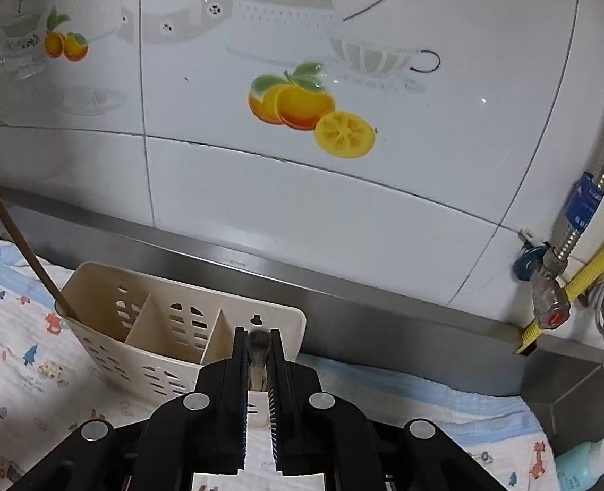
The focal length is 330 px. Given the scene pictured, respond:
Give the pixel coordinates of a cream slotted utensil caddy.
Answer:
[125, 341]

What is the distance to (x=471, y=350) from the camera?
327 mm

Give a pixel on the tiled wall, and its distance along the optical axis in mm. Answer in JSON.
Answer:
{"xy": [305, 161], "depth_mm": 259}

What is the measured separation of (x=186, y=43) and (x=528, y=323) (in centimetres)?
44.9

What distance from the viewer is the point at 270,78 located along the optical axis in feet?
0.721

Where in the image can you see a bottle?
(583, 463)

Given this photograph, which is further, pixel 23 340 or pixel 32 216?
pixel 32 216

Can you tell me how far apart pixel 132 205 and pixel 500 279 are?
0.399 metres

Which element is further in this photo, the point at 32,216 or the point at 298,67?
the point at 32,216

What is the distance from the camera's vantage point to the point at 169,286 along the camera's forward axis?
0.250 meters

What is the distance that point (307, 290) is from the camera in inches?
12.44

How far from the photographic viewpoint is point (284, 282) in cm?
31.7

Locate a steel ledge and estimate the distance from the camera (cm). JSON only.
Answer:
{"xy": [360, 288], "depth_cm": 32.5}

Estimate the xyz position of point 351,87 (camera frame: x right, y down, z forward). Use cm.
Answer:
(3.9, -11.3, 21.5)

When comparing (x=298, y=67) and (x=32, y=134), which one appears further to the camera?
(x=32, y=134)

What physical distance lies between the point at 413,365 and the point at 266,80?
1.105 feet

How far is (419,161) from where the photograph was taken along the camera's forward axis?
0.239 m

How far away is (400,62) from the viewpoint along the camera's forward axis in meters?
0.196

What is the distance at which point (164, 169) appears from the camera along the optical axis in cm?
28.7

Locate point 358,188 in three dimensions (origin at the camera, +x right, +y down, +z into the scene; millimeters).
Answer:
(47, -47, 266)

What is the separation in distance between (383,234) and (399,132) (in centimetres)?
9.5
